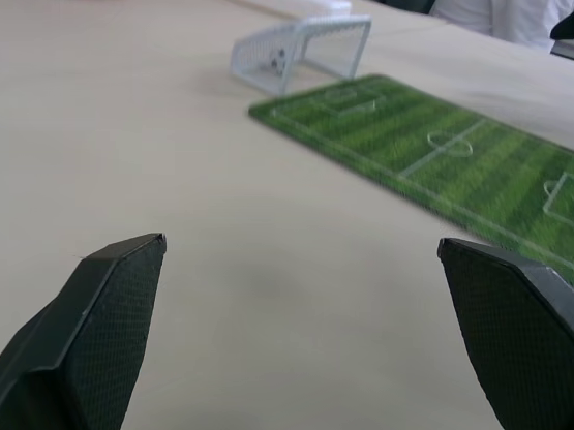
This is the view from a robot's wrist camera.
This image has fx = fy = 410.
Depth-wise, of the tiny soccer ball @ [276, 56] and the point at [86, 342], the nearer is the point at [86, 342].
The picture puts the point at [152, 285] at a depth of 9 cm.
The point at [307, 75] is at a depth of 37 cm.
